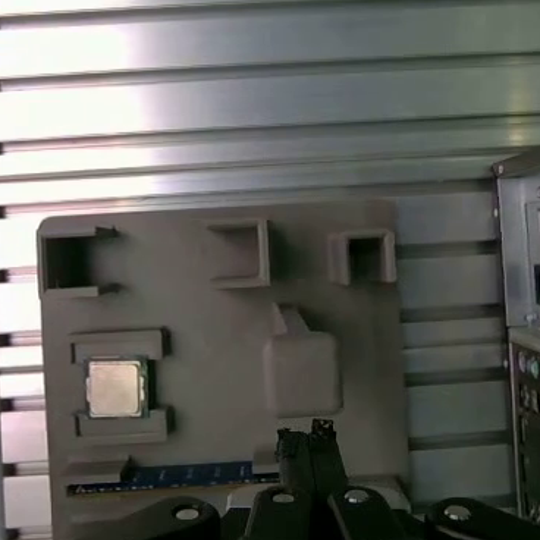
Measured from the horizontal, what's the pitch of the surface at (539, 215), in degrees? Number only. 89
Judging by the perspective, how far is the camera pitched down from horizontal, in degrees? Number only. 88
